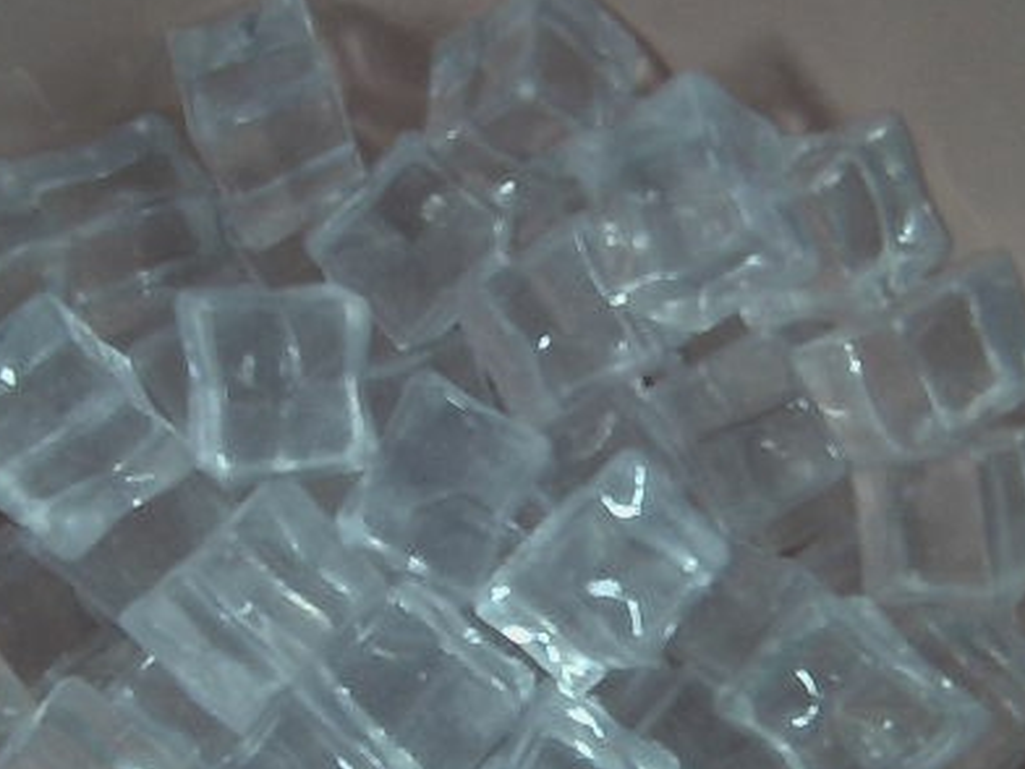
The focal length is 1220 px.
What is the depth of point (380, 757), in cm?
15.7
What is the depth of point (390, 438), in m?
0.155
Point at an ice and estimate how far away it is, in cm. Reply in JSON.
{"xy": [592, 595], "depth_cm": 15.4}
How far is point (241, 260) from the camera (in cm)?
16.2
